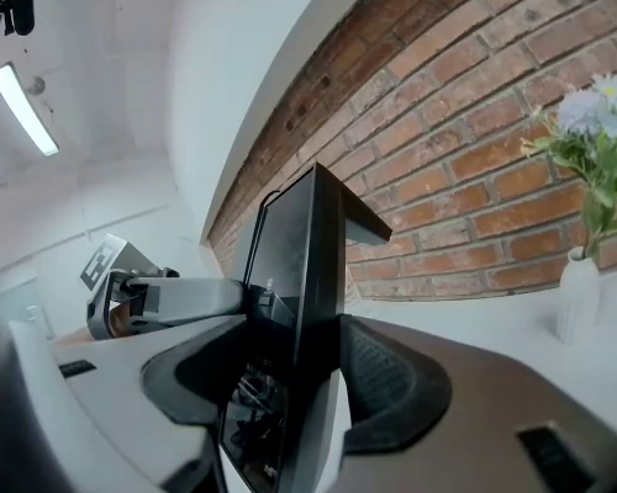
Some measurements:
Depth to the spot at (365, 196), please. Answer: 1.5 feet
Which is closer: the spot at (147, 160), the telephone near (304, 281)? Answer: the telephone near (304, 281)
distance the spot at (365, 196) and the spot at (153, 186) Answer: 10.1 feet
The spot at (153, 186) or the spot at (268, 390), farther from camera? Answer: the spot at (153, 186)
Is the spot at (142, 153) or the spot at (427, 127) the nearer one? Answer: the spot at (427, 127)
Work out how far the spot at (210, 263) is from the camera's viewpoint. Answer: 8.1 feet
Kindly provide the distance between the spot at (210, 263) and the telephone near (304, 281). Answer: 9.1 feet
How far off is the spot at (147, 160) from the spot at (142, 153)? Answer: 0.6 feet
